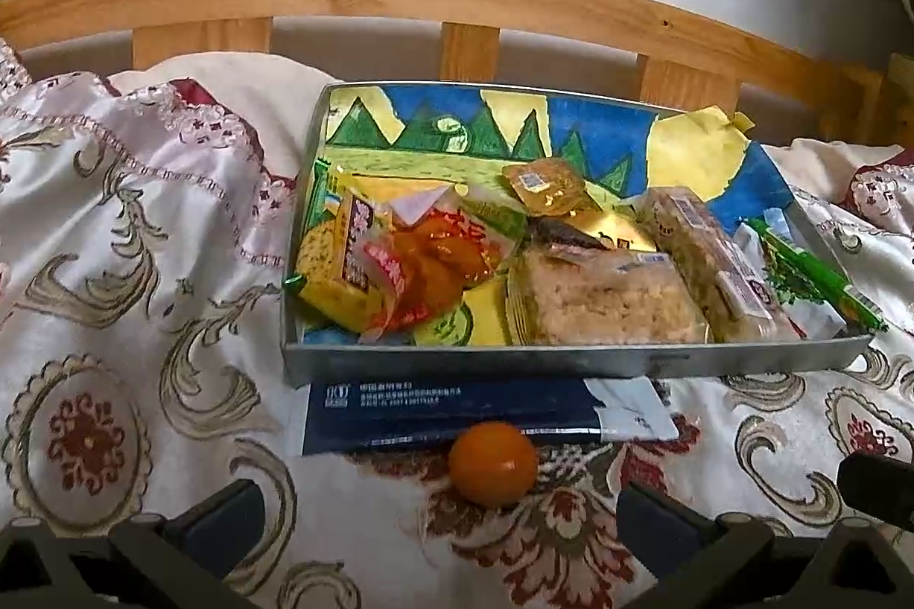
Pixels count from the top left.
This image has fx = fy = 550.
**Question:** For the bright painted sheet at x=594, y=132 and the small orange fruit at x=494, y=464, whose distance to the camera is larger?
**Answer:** The bright painted sheet.

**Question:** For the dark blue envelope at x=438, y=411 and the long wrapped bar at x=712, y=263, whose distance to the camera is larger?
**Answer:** The long wrapped bar.

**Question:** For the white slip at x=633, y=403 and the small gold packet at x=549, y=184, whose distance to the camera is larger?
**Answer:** The small gold packet.

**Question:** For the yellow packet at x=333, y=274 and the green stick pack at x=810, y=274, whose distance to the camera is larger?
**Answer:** The green stick pack.

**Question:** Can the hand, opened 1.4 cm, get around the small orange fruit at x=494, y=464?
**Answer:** Nope.

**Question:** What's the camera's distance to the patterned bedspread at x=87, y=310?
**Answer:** Approx. 206 mm.

